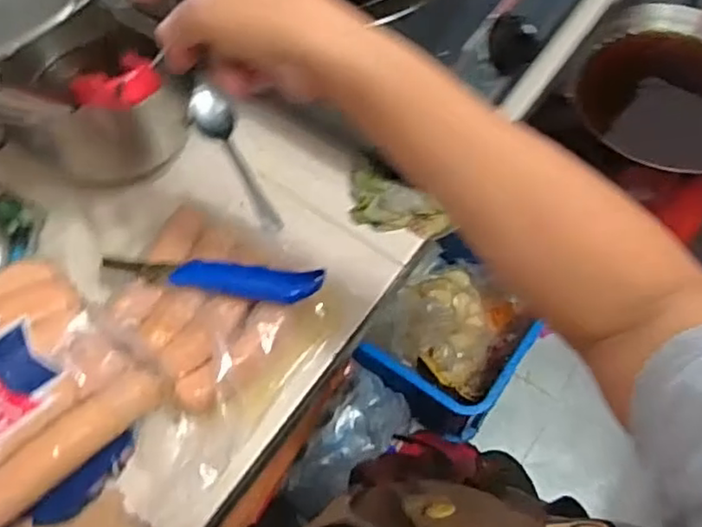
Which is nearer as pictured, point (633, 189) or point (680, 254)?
point (680, 254)

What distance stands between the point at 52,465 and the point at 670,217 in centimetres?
94.3

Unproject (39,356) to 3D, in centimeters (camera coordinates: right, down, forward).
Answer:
(-22.8, 6.8, 47.6)

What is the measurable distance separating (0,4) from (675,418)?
1.600 feet

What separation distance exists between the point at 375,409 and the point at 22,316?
2.054ft

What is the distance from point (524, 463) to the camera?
4.209ft

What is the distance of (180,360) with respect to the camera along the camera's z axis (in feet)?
1.68

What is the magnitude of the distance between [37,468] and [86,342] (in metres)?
0.09

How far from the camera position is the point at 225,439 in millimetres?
464

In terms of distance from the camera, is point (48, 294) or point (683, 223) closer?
point (48, 294)

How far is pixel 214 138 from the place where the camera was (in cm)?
62.8

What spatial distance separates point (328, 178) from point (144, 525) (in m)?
0.33

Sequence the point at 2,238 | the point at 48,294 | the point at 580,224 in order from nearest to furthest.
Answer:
the point at 580,224
the point at 48,294
the point at 2,238

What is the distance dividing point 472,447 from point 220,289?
936mm

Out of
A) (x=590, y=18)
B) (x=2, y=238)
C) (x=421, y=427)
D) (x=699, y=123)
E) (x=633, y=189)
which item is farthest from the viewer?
(x=421, y=427)

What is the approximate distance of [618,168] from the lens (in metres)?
0.98

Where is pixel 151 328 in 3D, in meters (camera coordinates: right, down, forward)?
(-0.160, 0.052, 0.518)

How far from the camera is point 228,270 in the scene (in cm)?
52.2

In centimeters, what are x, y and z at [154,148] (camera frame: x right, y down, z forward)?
(-18.1, -10.6, 59.3)

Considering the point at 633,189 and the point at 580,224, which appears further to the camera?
the point at 633,189

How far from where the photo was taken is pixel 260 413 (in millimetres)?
500

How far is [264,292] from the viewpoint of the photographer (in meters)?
0.52

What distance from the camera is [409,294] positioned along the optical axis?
4.020 ft
